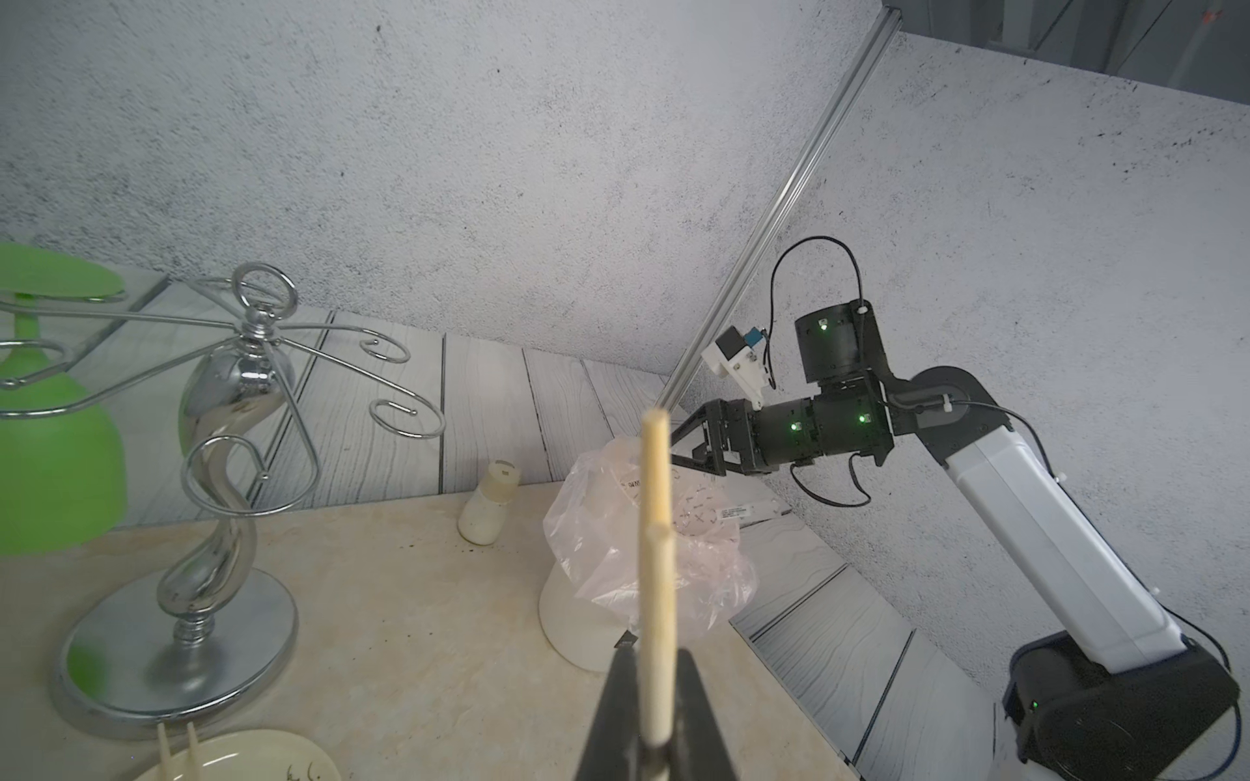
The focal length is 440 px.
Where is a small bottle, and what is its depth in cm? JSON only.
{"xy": [479, 524], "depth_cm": 62.4}
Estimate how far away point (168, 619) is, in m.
0.374
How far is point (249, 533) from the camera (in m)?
0.356
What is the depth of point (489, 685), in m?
0.490
